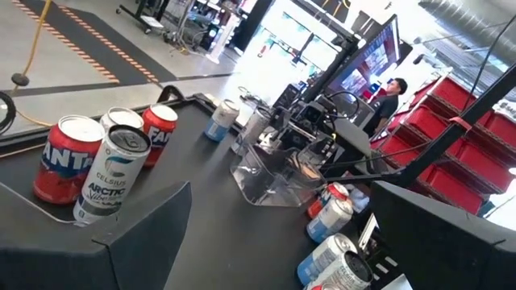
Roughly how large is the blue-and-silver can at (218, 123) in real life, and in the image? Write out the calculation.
Physical span ≈ 12.8 cm
Edge pixels: (210, 137), (233, 102)
Apparent span = √((233 − 210)² + (137 − 102)²) = 42 px
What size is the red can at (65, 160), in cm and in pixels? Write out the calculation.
Physical span ≈ 13.1 cm
Edge pixels: (48, 201), (83, 117)
Apparent span = √((83 − 48)² + (201 − 117)²) = 91 px
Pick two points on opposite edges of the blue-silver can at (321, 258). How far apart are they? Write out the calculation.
Physical span ≈ 13.0 cm
Edge pixels: (298, 274), (349, 239)
Apparent span = √((349 − 298)² + (274 − 239)²) = 62 px
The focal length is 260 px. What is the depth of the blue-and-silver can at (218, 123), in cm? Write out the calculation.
Distance = focal length × physical span ÷ apparent span = 260 × 12.8 ÷ 42 = 79.2 cm
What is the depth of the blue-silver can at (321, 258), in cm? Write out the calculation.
Distance = focal length × physical span ÷ apparent span = 260 × 13.0 ÷ 62 = 54.5 cm
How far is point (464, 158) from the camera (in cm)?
250.1
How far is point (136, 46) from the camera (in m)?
3.30
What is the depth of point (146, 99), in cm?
245.6
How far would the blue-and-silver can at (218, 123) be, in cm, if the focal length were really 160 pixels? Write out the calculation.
Distance = focal length × physical span ÷ apparent span = 160 × 12.8 ÷ 42 = 48.8 cm
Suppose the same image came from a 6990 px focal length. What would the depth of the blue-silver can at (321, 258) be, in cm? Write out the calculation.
Distance = focal length × physical span ÷ apparent span = 6990 × 13.0 ÷ 62 = 1465.6 cm
